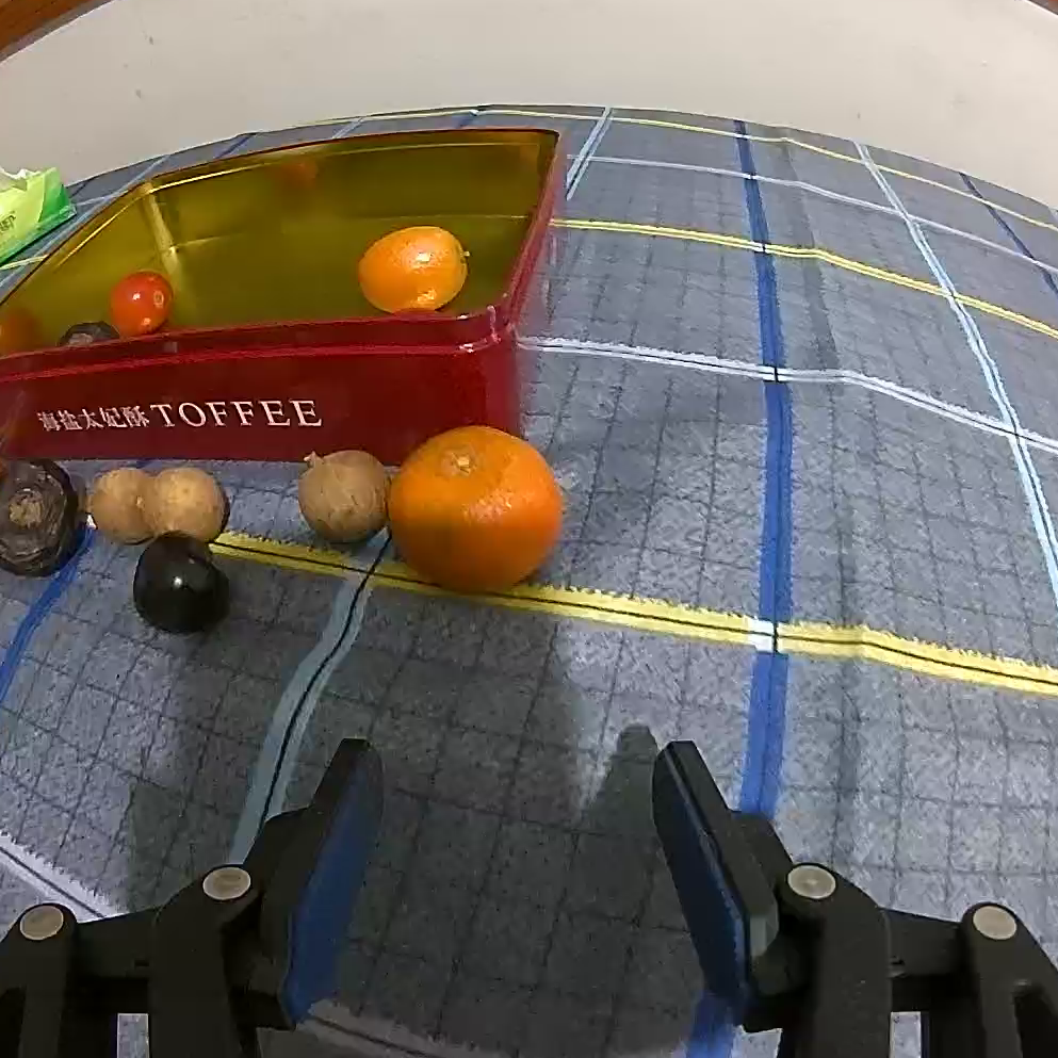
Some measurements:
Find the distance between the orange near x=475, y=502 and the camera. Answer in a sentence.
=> That's 5.7 inches.
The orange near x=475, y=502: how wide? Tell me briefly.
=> roughly 1.6 inches
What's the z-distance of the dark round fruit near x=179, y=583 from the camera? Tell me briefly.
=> 5.8 inches or so.
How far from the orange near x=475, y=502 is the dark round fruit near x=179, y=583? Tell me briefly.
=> Somewhere around 3.0 inches.
